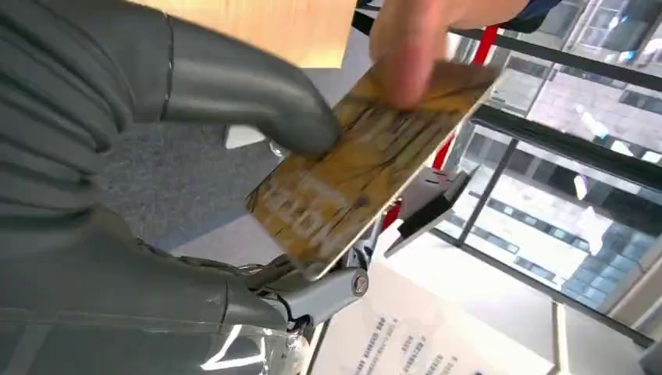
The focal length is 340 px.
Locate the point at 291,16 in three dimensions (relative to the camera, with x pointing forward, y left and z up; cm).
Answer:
(48.0, 5.7, 24.7)

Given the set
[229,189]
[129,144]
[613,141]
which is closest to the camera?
[129,144]

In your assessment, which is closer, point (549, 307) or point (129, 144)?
point (129, 144)

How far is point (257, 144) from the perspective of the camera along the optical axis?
70.19 inches

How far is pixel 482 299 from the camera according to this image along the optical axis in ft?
9.87

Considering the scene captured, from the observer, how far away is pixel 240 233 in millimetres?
2086

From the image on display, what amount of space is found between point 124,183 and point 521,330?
3047mm

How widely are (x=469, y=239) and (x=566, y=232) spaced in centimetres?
87.0

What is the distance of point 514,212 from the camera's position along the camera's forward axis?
330.5 centimetres

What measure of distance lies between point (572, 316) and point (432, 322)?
1.39 metres

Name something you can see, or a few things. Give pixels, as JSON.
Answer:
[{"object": "yellow-brown card", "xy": [351, 180]}]

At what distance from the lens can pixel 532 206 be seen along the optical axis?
3208mm

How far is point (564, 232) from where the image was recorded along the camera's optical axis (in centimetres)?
312.7

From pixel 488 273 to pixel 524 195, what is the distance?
830 mm

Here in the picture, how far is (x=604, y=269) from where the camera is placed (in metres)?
3.05

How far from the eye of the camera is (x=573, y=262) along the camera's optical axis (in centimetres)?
314.9

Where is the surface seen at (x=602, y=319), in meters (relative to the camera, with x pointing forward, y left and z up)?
(3.117, -2.524, -1.212)

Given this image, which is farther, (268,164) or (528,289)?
(528,289)
